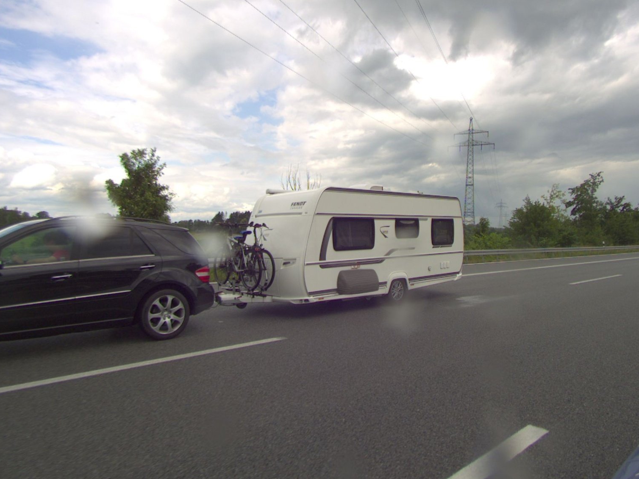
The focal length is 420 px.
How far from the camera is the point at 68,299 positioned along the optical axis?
5.29m

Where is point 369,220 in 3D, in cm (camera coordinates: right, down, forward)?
(107, -40, 894)

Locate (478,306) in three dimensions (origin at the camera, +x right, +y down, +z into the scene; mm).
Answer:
(3444, 1391, 9156)

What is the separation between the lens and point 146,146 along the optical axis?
20.8m

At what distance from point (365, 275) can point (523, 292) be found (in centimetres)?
529

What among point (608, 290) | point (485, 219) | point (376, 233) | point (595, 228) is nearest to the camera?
point (376, 233)

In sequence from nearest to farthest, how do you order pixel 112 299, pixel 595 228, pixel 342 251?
pixel 112 299 → pixel 342 251 → pixel 595 228

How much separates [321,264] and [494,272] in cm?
1213

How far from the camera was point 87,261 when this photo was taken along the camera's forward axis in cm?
554

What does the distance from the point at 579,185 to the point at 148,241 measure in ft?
268

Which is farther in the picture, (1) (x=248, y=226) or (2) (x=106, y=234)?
(1) (x=248, y=226)

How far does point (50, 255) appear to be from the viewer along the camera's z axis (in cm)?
522

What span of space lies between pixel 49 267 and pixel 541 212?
47.4 metres

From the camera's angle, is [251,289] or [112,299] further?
[251,289]

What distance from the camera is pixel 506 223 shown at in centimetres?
4579

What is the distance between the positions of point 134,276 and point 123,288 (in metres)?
0.21

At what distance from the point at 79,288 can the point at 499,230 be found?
1597 inches

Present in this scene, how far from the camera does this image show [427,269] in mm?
10201

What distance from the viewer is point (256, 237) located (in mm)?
8375

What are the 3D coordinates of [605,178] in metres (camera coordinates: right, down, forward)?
(47.98, -9.91, 71.01)

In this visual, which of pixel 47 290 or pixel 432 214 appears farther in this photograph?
pixel 432 214

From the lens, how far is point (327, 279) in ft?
26.5

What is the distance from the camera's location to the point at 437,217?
10.4 m
